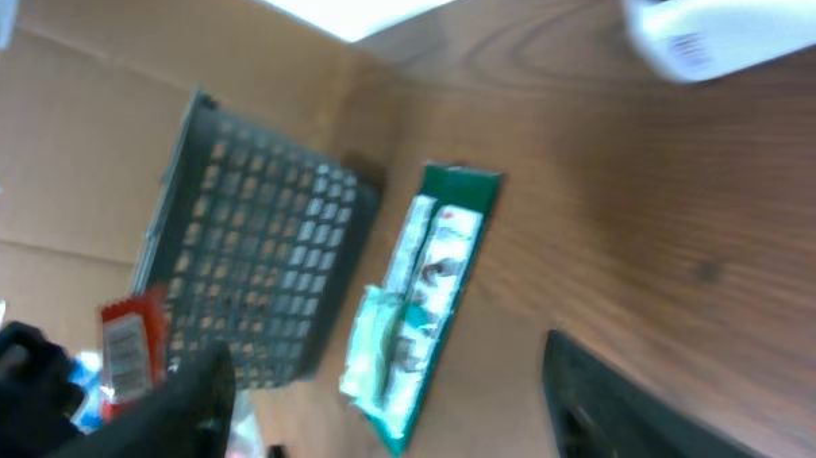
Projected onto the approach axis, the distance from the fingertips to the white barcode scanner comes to 194 mm.
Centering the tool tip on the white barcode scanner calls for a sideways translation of 186 mm to the right.
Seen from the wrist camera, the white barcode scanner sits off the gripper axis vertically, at 68 mm up.
